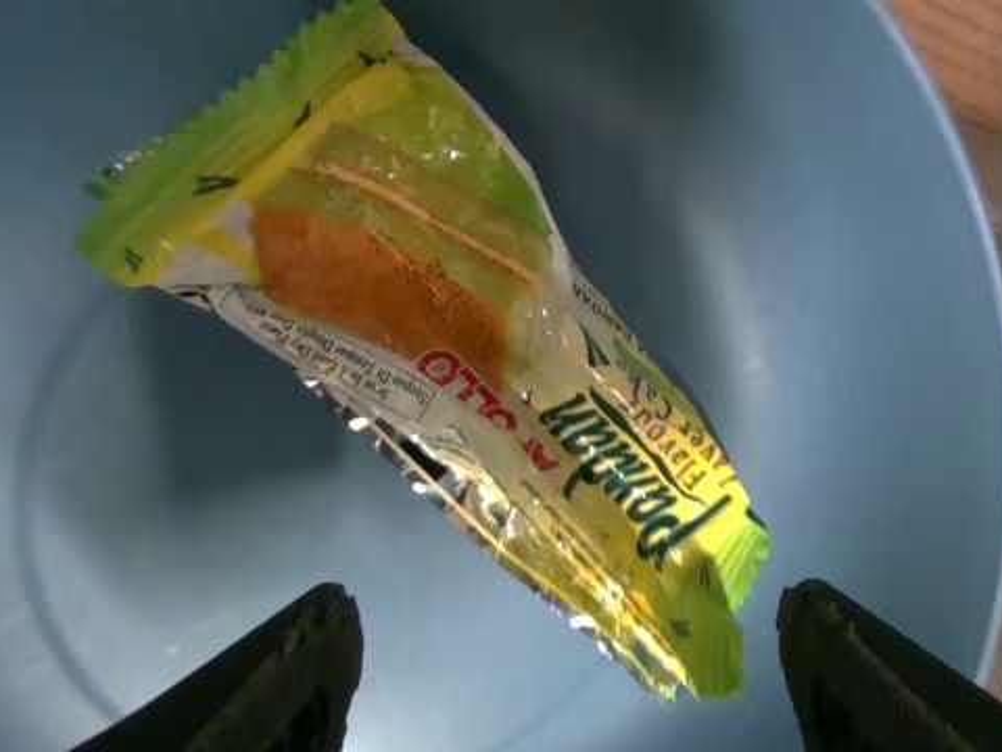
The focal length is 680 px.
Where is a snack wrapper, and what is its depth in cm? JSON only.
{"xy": [335, 216], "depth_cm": 10.0}
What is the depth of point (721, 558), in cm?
13.5
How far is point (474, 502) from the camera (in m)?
0.116
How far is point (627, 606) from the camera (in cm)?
12.0
